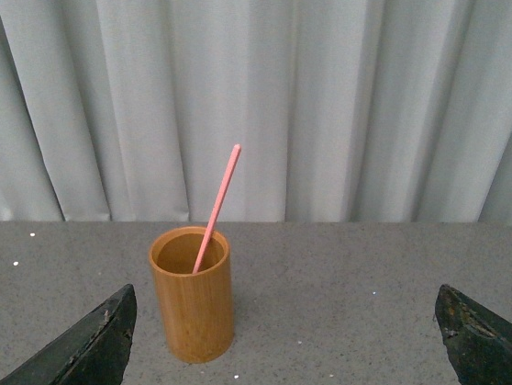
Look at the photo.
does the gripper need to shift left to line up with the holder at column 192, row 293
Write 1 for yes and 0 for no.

1

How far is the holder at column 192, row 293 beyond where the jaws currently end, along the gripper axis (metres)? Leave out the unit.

0.185

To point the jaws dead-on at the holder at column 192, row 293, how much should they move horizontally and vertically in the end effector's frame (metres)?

0.062 to the left, 0.170 down

